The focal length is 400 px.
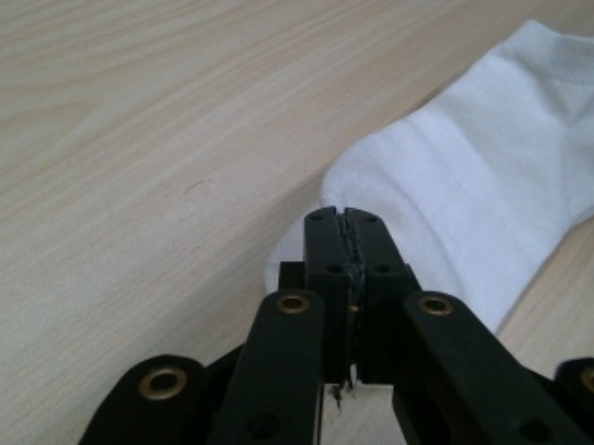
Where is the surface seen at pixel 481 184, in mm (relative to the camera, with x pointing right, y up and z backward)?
(77, 16, -166)

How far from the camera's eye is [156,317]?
136mm

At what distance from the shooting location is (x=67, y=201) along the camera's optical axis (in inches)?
5.89

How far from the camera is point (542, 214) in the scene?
0.17 meters

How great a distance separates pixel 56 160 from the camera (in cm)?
15.7

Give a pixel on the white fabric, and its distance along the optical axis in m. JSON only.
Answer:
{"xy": [507, 158], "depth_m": 0.168}

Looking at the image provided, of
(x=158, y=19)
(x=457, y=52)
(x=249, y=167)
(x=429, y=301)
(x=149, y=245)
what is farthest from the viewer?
(x=457, y=52)

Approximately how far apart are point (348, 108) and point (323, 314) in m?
0.15

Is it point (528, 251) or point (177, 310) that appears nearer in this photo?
point (177, 310)

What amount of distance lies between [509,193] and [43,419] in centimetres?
18.5

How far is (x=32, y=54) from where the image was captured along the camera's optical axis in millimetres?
179

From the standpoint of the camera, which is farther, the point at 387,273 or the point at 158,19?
the point at 158,19

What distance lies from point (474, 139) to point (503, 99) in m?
0.03

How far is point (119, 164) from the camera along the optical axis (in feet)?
0.53

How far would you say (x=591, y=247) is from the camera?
181mm

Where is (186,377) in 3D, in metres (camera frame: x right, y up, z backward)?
(-0.017, -0.023, -0.061)

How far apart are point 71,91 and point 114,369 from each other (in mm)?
118

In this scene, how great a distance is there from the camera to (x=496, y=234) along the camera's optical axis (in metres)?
0.16
